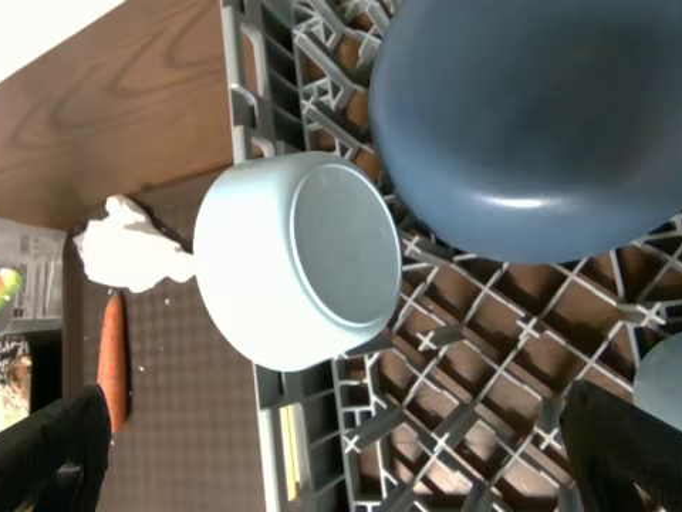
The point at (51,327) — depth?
50.5 centimeters.

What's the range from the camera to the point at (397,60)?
25.7 centimeters.

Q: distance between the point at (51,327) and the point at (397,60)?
46.8 centimeters.

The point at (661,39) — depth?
20.3 centimeters.

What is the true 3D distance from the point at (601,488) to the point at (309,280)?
13.0 centimeters.

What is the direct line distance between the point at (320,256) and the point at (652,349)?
19.0 centimeters.

